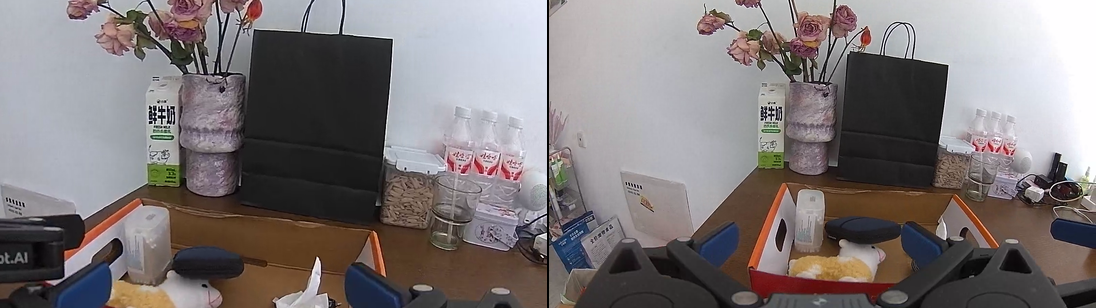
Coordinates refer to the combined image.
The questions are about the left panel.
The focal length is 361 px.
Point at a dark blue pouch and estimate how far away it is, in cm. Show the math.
Pixel: (209, 262)
Edges: (172, 261), (244, 265)
Apparent size = √((244 - 172)² + (265 - 261)²) = 72 px
Physical size ≈ 7.5 cm
Distance from the camera = focal length × physical size / apparent size = 361 × 7.5 / 72 = 37.6 cm
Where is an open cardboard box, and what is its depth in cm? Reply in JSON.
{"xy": [371, 251], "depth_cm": 39.7}
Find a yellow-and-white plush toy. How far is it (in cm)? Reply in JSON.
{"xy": [166, 297], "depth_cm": 32.9}
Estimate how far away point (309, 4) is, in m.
0.600
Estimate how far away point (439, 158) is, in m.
0.607
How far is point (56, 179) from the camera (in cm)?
105.6
